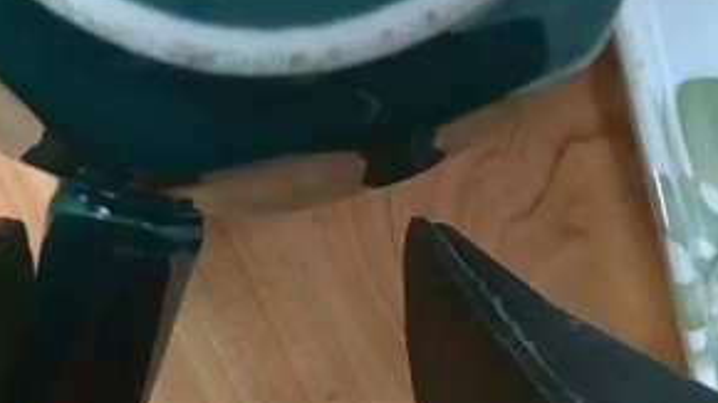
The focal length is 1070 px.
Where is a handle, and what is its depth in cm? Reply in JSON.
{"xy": [120, 233], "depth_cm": 11.3}
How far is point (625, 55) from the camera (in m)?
0.175
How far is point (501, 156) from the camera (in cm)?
18.2
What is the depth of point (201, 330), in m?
0.183
